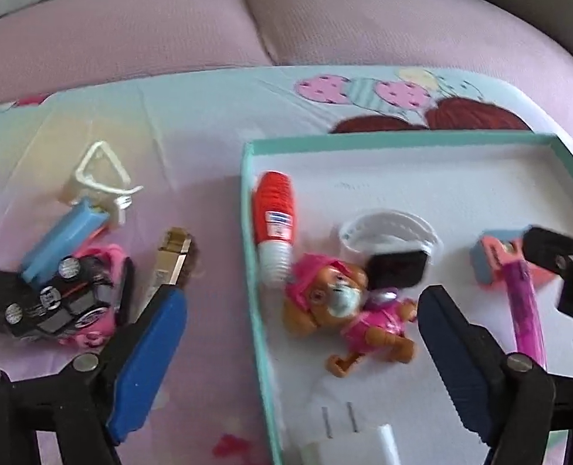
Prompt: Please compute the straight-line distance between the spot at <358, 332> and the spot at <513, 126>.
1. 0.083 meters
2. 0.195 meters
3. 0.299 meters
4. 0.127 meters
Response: 3.

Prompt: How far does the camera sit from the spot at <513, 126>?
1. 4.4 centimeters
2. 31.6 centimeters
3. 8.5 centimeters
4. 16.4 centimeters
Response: 2.

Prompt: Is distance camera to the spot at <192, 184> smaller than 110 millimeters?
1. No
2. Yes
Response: 1.

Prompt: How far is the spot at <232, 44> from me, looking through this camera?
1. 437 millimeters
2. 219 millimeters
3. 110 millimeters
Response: 1.

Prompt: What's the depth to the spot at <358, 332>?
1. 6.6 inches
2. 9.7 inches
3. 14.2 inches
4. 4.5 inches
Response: 1.

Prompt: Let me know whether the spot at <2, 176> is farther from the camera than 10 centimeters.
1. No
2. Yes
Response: 2.

